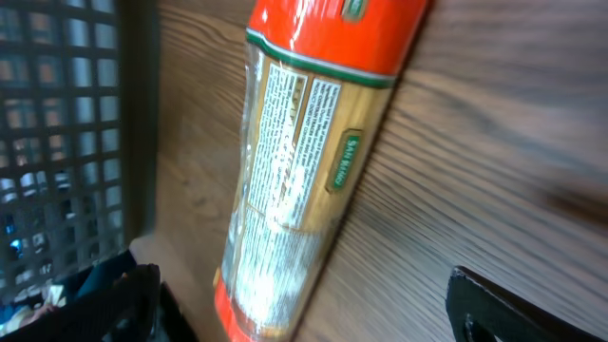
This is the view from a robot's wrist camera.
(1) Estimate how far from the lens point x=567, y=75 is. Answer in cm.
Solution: 10.0 cm
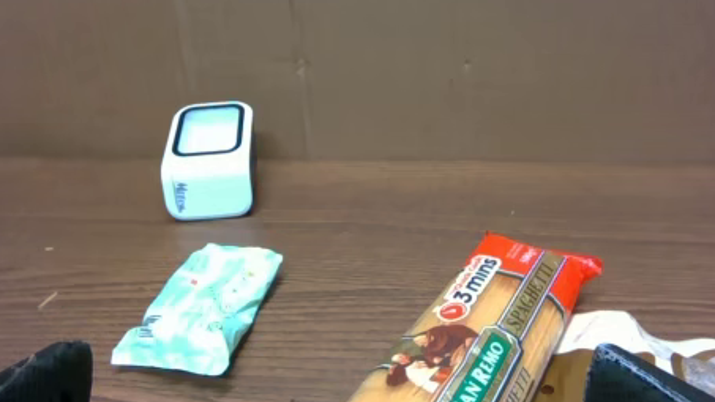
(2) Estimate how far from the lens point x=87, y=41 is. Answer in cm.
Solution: 63.5 cm
